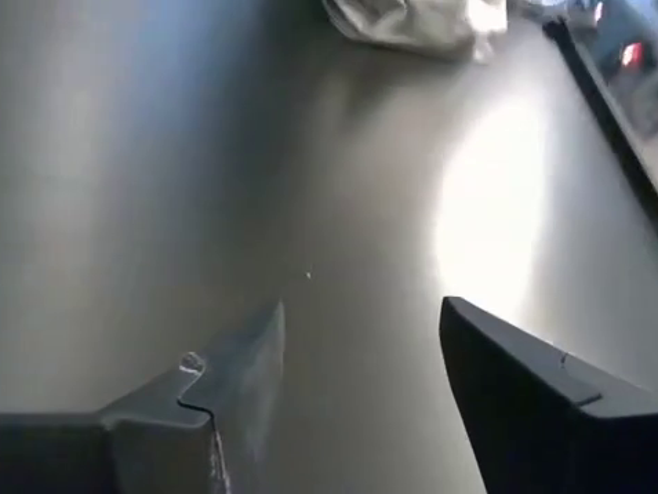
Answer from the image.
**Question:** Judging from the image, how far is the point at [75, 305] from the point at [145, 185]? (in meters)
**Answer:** 0.067 metres

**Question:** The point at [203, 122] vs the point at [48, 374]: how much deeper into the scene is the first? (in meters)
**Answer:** 0.089 metres

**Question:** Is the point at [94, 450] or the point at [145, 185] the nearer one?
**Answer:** the point at [94, 450]

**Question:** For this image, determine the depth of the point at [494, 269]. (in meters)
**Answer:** 0.320 metres

